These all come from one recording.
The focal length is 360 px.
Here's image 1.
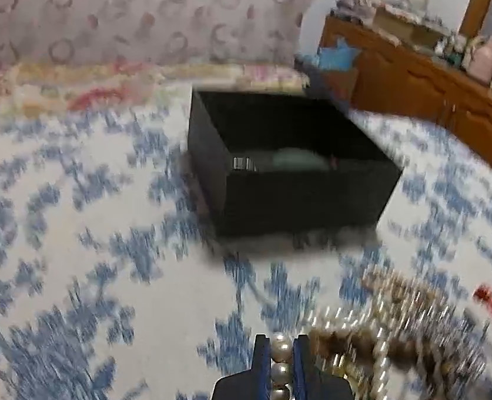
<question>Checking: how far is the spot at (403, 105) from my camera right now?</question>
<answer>1.651 meters.</answer>
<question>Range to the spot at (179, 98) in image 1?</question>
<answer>1.130 meters.</answer>
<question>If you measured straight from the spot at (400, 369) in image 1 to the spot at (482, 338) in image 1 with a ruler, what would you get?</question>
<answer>0.079 meters.</answer>
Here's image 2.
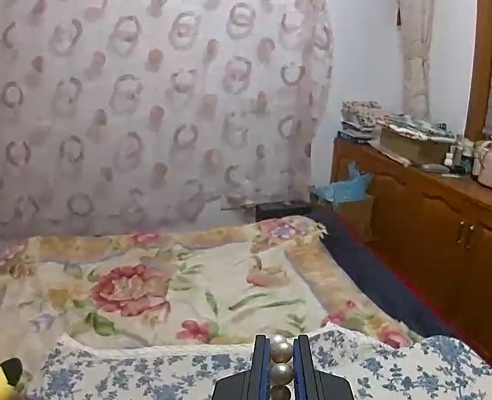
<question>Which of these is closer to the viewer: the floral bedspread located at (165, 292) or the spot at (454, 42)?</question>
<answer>The floral bedspread located at (165, 292).</answer>
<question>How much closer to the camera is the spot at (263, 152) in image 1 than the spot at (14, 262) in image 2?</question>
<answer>0.750 meters.</answer>
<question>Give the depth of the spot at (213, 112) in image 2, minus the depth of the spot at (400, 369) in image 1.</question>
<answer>1.859 meters.</answer>
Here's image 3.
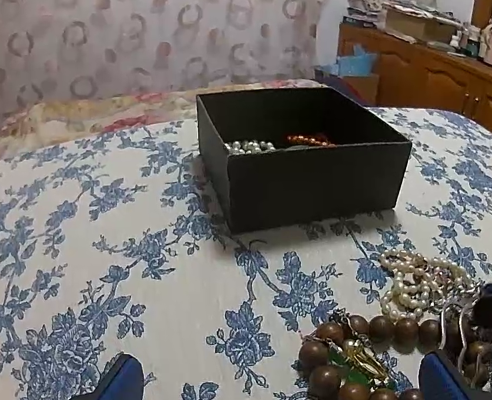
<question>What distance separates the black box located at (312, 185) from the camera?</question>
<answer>0.226 meters.</answer>
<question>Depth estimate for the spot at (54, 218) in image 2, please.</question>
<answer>1.897 meters.</answer>
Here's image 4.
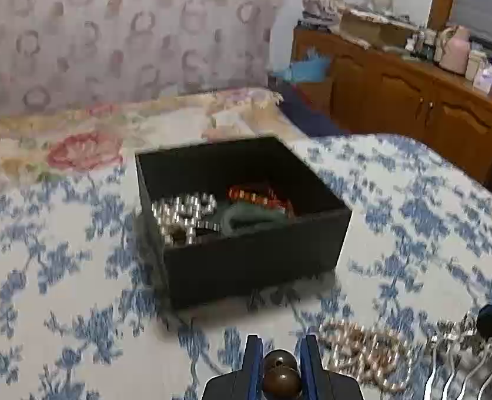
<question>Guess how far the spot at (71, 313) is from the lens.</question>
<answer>0.220 meters.</answer>
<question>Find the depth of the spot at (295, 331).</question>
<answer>0.220 meters.</answer>
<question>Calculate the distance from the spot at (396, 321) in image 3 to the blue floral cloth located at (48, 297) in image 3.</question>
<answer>0.198 meters.</answer>
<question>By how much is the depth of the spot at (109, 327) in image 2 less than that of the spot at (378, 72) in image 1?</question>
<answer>0.892 meters.</answer>
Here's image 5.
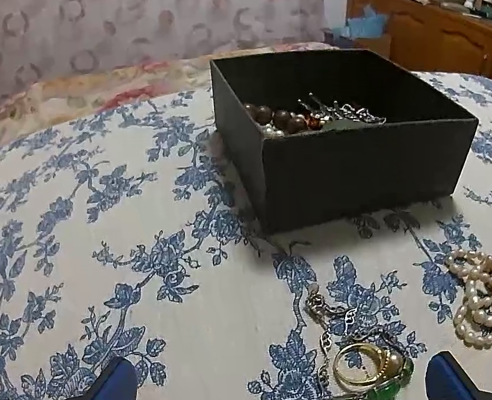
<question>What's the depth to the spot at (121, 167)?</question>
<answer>0.245 meters.</answer>
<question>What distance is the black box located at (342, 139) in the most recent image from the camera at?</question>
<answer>0.156 meters.</answer>
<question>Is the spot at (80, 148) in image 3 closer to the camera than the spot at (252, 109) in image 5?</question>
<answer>No.</answer>
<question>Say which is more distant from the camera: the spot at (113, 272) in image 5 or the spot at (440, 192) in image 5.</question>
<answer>The spot at (440, 192) in image 5.</answer>
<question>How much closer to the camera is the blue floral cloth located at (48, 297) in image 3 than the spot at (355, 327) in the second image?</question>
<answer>0.709 meters.</answer>
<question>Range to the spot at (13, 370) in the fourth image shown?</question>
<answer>0.176 meters.</answer>
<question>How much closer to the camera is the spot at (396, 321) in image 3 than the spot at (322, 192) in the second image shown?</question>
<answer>1.920 meters.</answer>
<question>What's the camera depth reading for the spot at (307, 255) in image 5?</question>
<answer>0.174 meters.</answer>
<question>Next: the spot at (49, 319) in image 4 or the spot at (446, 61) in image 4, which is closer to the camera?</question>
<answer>The spot at (49, 319) in image 4.</answer>
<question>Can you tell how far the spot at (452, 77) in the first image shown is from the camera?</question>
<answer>1.360 meters.</answer>
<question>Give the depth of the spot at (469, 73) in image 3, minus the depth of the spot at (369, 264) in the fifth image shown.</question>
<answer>1.140 meters.</answer>
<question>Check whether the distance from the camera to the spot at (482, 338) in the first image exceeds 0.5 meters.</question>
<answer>No.</answer>
